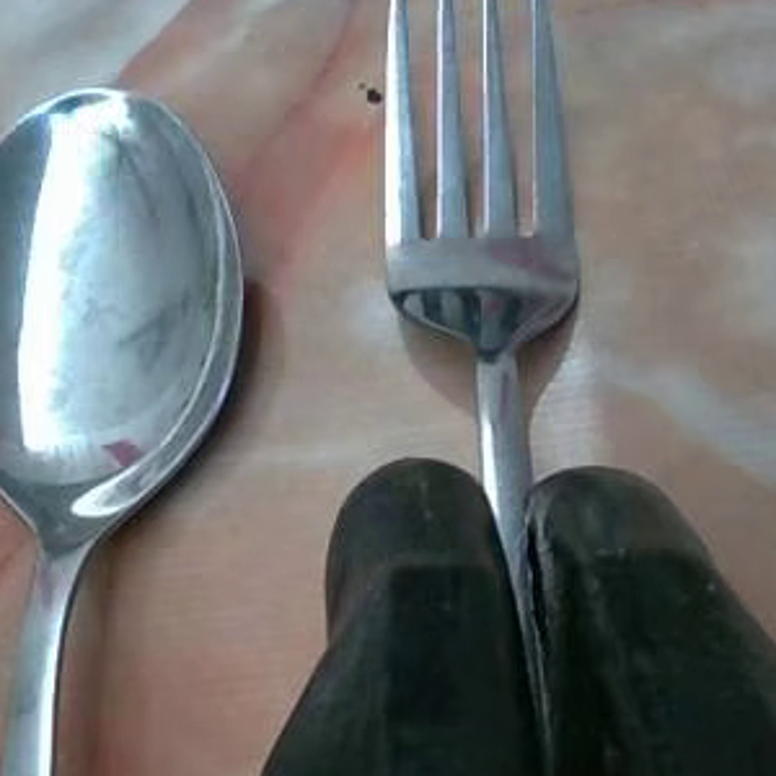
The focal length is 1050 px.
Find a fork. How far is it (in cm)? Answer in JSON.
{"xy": [497, 285], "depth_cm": 11.8}
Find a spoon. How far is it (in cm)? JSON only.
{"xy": [94, 259], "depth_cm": 11.8}
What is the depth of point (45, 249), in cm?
11.9
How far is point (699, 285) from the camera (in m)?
0.12
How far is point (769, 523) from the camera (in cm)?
10.2
